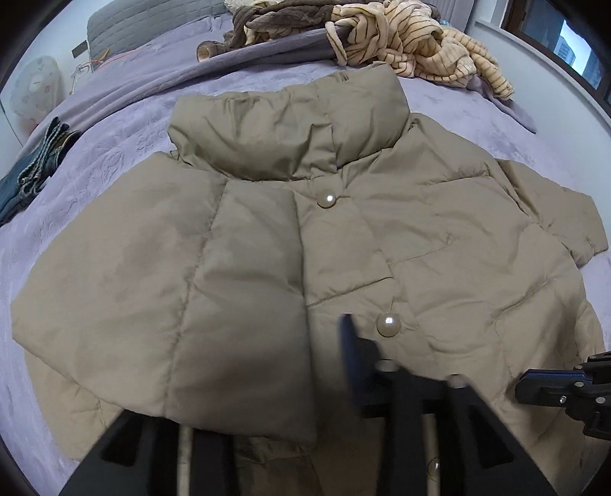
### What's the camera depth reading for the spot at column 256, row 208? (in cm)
14.5 cm

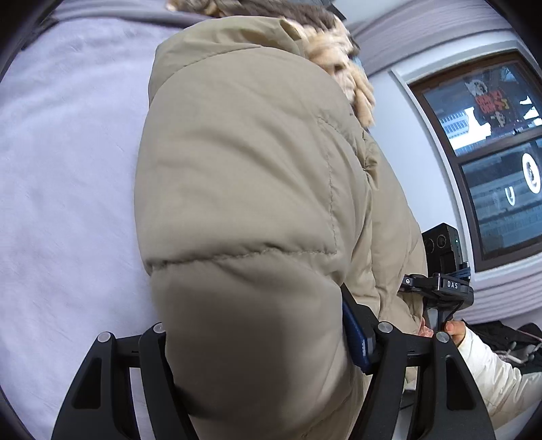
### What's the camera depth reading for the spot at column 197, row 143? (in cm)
7.5 cm

